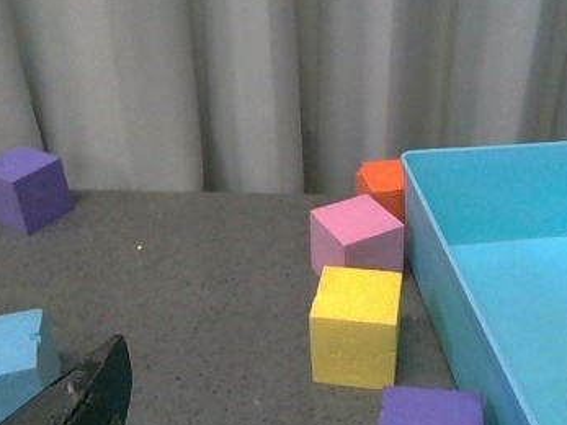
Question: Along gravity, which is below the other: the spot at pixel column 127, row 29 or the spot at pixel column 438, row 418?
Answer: spot at pixel column 438, row 418

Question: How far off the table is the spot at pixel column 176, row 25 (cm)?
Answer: 18

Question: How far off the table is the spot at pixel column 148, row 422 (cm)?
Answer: 0

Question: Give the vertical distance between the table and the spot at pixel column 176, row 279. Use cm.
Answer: 0

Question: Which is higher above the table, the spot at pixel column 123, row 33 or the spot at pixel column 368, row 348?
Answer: spot at pixel column 123, row 33

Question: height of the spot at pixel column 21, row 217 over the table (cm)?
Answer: 2

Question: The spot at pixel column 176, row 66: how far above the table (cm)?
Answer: 14

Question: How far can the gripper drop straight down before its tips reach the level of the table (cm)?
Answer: 28

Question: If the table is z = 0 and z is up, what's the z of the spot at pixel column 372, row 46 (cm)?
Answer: 15

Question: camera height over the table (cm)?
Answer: 35

